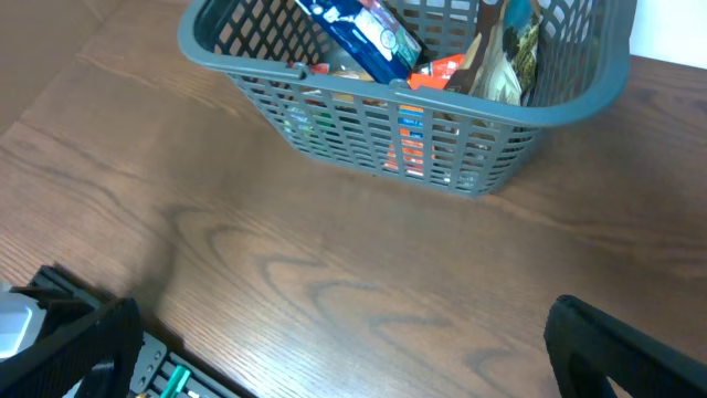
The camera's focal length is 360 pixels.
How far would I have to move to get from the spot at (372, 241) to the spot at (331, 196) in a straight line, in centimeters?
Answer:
Around 10 cm.
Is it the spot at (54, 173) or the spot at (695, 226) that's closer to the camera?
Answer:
The spot at (695, 226) is nearer.
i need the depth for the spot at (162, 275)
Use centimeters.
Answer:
Depth: 58 cm.
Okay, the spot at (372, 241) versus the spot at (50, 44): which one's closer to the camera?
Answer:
Closer: the spot at (372, 241)
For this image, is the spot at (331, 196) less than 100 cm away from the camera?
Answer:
Yes.
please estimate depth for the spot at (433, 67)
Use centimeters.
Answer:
Looks like 52 cm.
